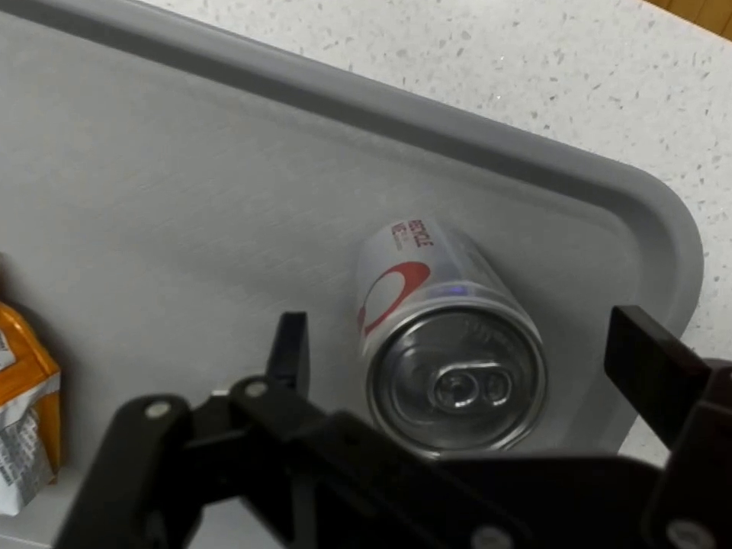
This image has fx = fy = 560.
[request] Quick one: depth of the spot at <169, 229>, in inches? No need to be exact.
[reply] 10
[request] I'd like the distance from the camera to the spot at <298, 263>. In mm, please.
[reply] 258
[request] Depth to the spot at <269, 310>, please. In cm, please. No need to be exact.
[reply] 27
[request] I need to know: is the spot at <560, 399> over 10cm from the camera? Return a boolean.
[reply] True
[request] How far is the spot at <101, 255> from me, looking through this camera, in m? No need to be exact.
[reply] 0.25
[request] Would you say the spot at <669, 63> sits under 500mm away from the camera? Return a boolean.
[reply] True
